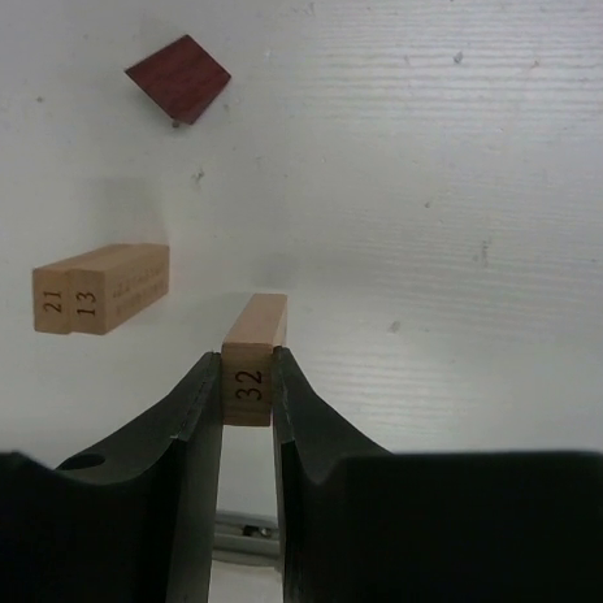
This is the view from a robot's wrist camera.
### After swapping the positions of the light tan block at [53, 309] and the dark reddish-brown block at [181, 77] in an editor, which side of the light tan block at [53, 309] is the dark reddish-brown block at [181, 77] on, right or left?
left

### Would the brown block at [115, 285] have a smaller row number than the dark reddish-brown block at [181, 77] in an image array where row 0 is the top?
no

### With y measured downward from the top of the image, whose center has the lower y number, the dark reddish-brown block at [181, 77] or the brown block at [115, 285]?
the dark reddish-brown block

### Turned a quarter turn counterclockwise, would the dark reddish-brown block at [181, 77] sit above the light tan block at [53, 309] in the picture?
yes

